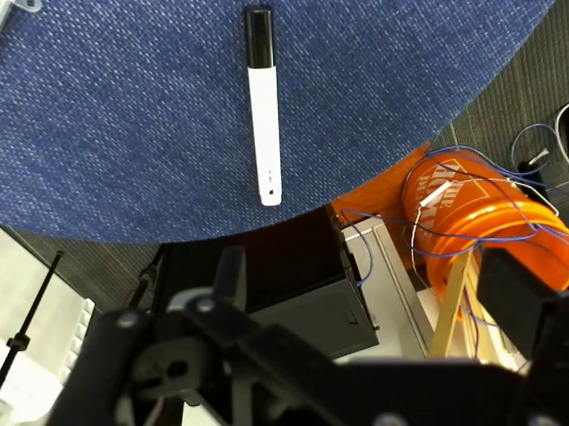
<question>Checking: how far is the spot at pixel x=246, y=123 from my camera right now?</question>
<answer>315 millimetres.</answer>
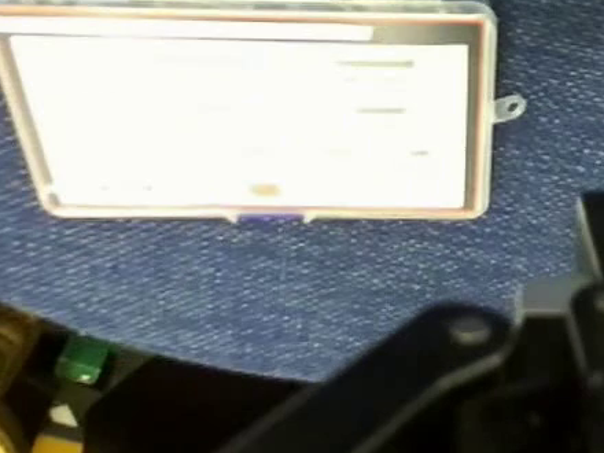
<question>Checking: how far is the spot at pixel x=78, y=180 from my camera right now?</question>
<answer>401 millimetres.</answer>
